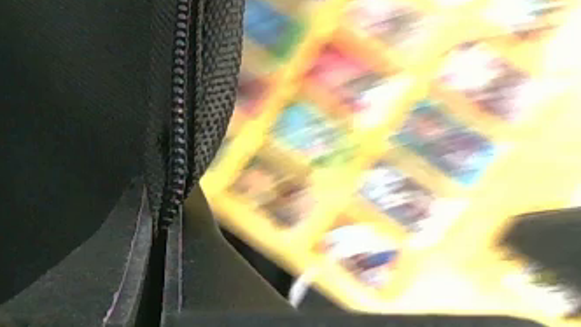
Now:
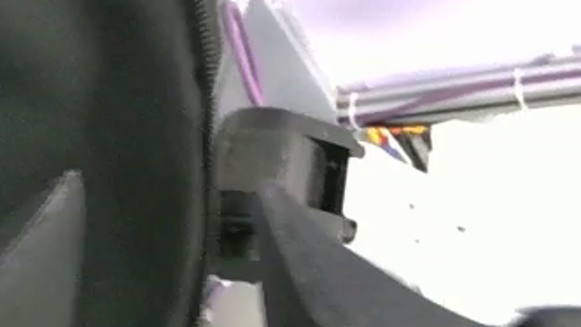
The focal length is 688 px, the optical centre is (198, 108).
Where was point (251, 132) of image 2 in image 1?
hidden
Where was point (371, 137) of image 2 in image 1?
out of view
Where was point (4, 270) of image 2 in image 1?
on the gripper
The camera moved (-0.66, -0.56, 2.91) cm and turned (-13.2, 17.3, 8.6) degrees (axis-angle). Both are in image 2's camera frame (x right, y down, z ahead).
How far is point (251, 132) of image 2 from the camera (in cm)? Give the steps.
Match in image 1: hidden, so can't triangulate
Depth by eye: about 35.9 cm
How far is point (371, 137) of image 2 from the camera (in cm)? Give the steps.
Match in image 1: out of view, so can't triangulate
Depth by eye: about 79.2 cm
